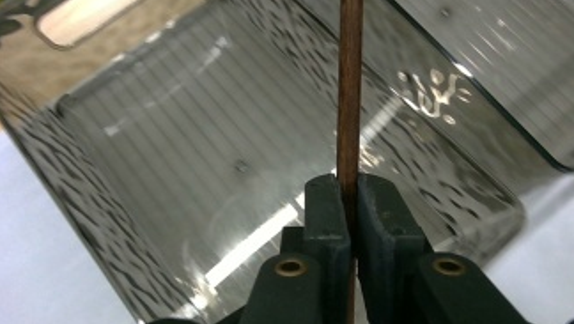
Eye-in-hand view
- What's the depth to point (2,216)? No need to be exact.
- 0.26 meters or so.
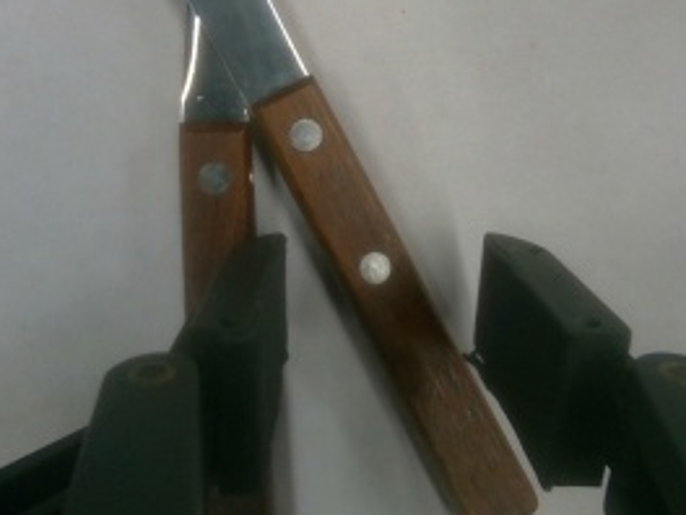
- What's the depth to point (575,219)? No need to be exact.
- 0.12 meters or so.
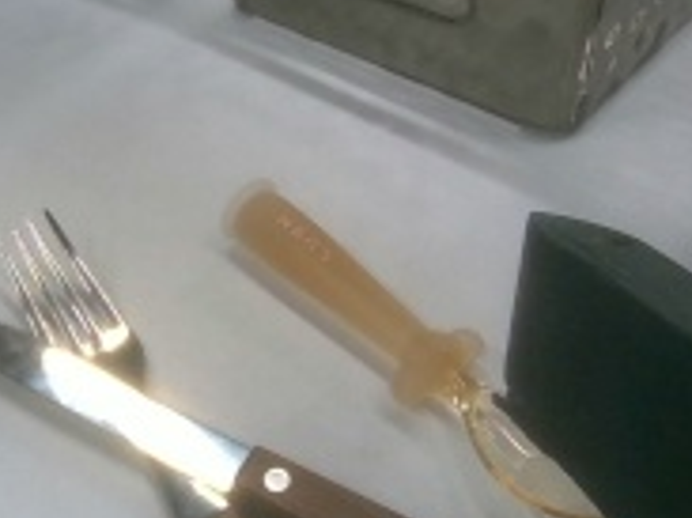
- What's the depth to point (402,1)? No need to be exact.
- 0.28 meters or so.
